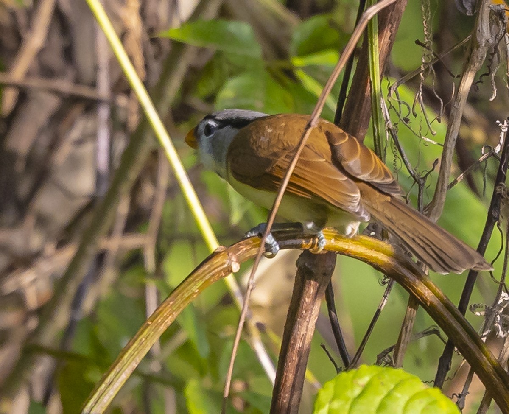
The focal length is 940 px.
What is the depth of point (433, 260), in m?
0.423
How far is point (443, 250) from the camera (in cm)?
42.1
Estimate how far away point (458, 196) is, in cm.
51.2
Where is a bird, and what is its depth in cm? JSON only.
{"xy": [322, 183], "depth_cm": 46.6}
